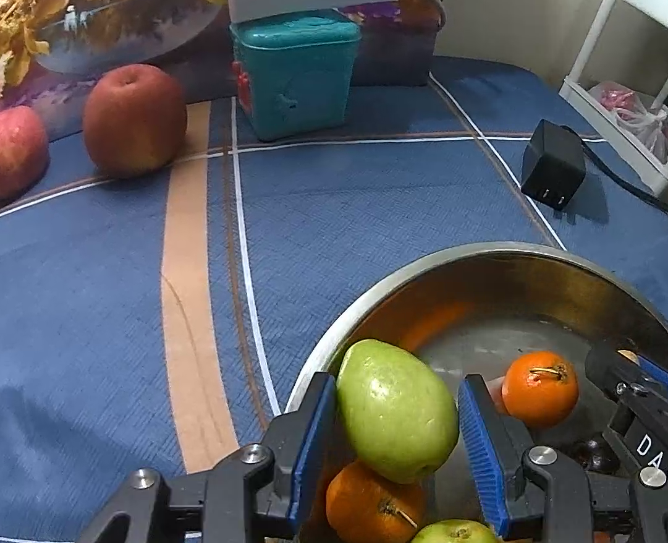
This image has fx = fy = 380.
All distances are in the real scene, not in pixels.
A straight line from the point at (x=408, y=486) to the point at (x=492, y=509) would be 58mm long.
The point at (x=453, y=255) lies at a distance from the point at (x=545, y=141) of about 143mm.
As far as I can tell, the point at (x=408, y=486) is 117mm from the camera.
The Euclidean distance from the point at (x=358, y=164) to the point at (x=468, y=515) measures 218mm.
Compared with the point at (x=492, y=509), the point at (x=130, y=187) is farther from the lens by 161mm.
